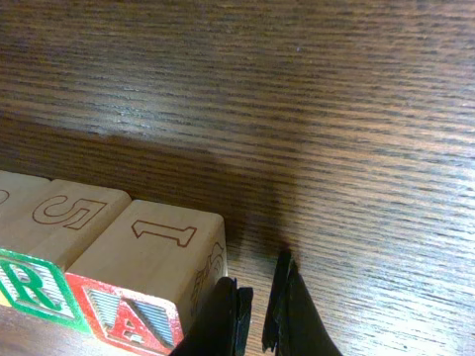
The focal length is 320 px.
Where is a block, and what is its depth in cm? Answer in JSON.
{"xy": [143, 276], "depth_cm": 7.5}
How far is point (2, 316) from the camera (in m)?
0.20
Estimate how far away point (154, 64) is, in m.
0.07
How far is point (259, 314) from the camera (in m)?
0.11
